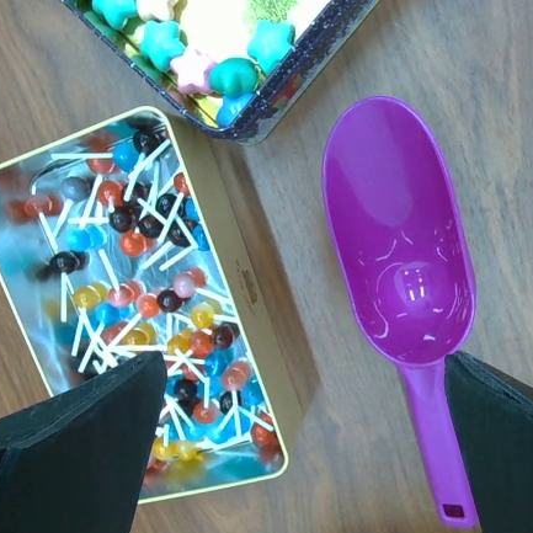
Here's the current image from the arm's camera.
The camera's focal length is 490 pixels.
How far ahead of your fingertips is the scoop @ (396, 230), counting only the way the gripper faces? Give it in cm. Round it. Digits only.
10
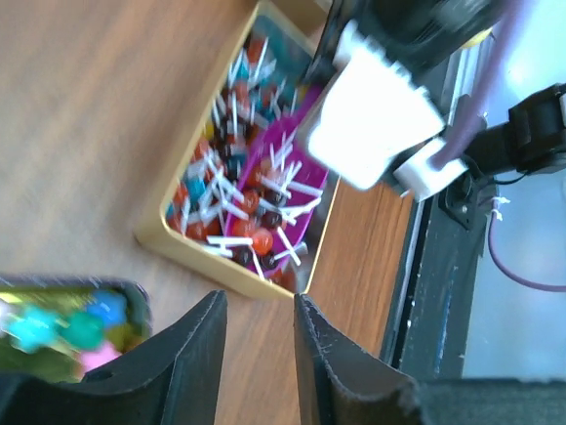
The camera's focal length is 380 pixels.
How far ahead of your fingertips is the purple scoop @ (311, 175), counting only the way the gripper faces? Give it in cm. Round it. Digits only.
15
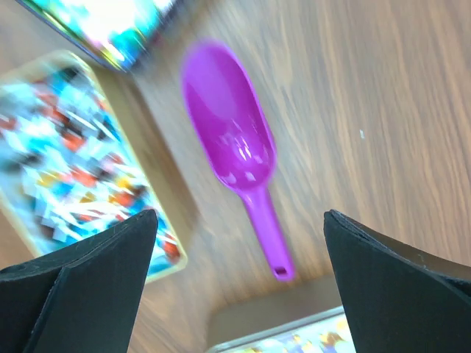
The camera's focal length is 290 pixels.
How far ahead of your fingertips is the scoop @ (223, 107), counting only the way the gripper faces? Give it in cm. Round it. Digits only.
12
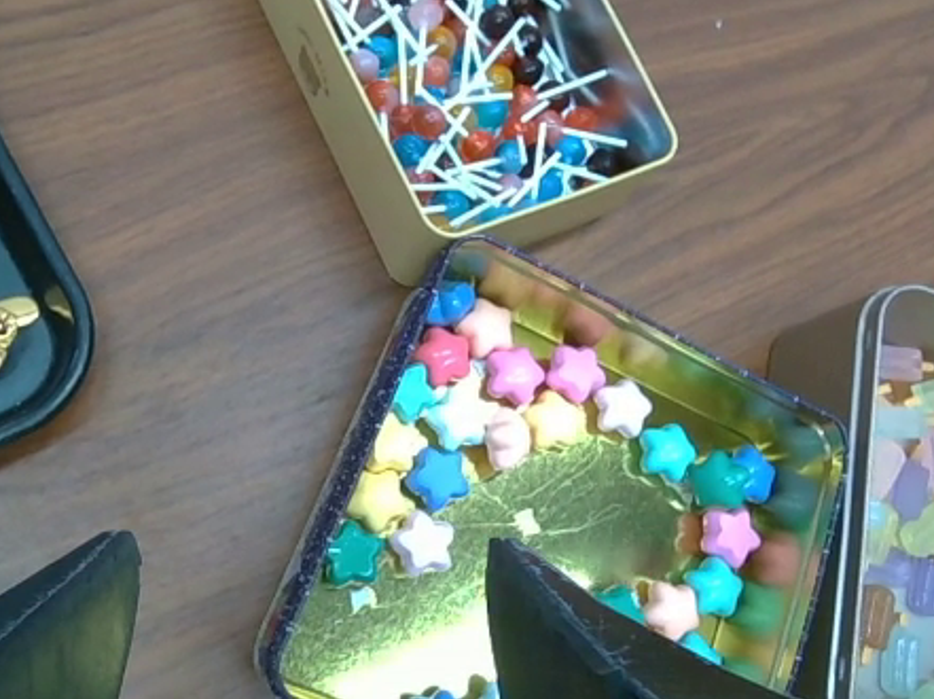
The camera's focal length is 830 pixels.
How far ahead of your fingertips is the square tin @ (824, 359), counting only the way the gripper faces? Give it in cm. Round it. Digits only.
16
